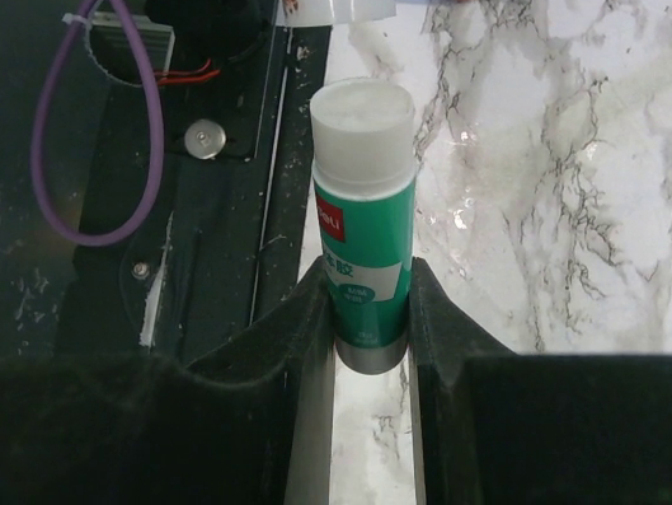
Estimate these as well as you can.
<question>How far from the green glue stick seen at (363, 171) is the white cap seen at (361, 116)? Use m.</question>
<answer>0.009 m</answer>
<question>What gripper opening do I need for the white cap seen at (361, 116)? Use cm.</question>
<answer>1.6 cm</answer>
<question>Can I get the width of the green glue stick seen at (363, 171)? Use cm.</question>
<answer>1.8 cm</answer>
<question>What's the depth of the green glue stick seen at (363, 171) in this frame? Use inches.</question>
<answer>3.3 in</answer>
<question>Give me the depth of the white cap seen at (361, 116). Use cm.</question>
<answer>8.0 cm</answer>
